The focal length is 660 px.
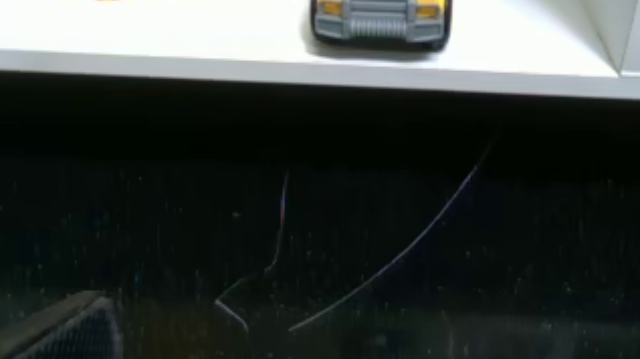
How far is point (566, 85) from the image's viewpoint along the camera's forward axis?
28.1 centimetres

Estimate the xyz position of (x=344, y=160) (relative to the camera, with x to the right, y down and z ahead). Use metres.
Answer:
(0.016, -0.012, 0.390)

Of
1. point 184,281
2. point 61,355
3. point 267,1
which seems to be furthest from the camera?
point 267,1

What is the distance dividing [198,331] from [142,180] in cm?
12.0

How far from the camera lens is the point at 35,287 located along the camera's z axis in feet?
1.057

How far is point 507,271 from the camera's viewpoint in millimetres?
313

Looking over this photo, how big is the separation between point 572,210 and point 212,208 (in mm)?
195

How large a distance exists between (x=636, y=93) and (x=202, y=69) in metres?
0.197

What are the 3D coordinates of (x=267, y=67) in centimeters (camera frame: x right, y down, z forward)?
(-2.3, -5.1, 29.8)

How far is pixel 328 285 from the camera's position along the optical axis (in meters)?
0.312

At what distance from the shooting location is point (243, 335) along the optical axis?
29.2 centimetres

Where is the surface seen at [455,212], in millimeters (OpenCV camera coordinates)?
(74, 18, 349)

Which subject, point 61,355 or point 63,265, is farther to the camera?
point 63,265

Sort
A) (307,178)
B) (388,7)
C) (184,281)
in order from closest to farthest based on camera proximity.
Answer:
(388,7)
(184,281)
(307,178)

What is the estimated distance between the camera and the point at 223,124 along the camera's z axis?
42.5cm

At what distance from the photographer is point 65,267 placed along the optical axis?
332mm

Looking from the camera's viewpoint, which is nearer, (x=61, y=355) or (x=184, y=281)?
(x=61, y=355)

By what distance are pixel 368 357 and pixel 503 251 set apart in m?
0.094

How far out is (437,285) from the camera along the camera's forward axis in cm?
30.8

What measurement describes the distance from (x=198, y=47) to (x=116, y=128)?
143mm

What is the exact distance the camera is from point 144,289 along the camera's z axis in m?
0.318

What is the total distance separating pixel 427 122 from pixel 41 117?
24.8 cm

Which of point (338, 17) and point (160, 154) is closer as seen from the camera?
point (338, 17)
